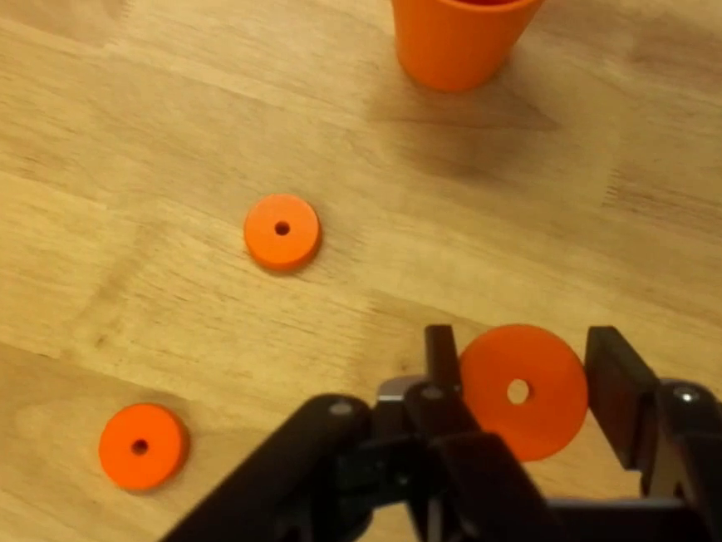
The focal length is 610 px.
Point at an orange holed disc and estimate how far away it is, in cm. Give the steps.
Pixel: (552, 392)
Edge pixels: (477, 337), (575, 436)
Apparent size = sqrt((575 - 477)**2 + (436 - 337)**2) = 139 px
Actual size ~ 3.6 cm
Depth = focal length * actual size / apparent size = 610 * 3.6 / 139 = 15.8 cm
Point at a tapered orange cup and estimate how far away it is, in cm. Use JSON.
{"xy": [457, 43], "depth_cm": 26.5}
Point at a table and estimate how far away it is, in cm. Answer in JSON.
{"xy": [706, 268], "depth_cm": 31.5}
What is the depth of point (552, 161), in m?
0.32
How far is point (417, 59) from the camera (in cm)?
29.6
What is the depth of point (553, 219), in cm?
31.3
